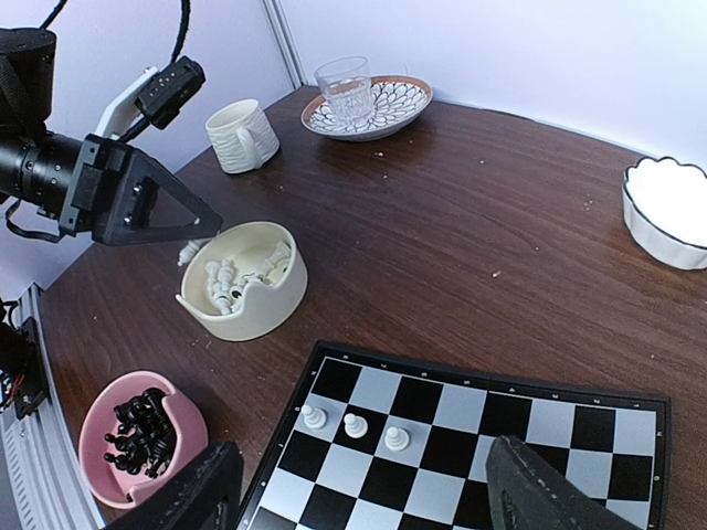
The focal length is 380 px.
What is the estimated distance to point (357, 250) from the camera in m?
0.386

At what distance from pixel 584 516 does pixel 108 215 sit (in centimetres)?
26.9

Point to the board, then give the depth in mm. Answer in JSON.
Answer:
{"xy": [519, 425], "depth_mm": 218}

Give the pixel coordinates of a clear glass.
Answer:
(343,88)

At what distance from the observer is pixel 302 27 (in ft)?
2.259

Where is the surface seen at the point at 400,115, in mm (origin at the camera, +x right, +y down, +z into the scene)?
(63, -226, 546)

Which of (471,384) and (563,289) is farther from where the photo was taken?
(563,289)

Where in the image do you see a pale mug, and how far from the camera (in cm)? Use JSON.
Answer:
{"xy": [243, 135], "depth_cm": 48.7}

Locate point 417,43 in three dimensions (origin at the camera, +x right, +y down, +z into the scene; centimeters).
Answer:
(9.7, -36.9, 55.4)

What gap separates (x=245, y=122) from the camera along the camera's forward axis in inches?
19.76

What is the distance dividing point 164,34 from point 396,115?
46.8 centimetres

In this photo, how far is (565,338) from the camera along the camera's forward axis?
26.6 centimetres

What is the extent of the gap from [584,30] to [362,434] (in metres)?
0.523

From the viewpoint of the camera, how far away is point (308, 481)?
0.738ft

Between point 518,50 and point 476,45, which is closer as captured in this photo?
point 518,50

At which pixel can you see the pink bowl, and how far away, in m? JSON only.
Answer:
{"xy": [97, 451], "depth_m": 0.258}

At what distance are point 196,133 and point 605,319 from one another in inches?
29.69

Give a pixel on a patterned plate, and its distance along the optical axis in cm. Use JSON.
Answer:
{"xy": [400, 97], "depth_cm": 57.7}

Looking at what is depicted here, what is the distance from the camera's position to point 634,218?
0.286 metres

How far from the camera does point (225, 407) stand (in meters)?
0.295

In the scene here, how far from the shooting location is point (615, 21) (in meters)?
0.322

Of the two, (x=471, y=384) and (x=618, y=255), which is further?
(x=618, y=255)
